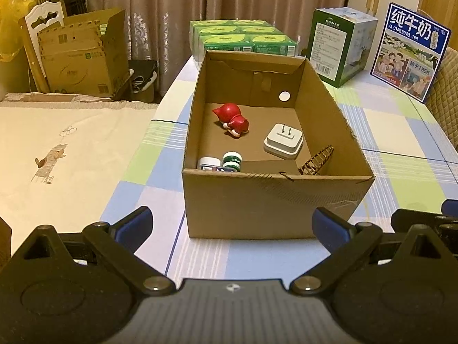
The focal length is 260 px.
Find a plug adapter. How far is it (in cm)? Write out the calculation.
Pixel: (283, 140)
Edge pixels: (267, 135), (301, 148)
Span in pixels = √((301 - 267)² + (148 - 135)²) = 36 px
Physical span ≈ 6.6 cm
Depth = focal length · physical span / span in pixels = 260 · 6.6 / 36 = 47.7 cm
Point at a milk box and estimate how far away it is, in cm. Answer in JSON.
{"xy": [412, 52], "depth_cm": 64.8}
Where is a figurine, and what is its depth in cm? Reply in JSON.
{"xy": [231, 121], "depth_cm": 48.4}
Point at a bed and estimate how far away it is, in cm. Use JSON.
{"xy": [50, 148], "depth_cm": 80.5}
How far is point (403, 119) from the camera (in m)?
0.607
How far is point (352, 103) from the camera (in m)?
0.639
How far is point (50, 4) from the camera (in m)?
0.996
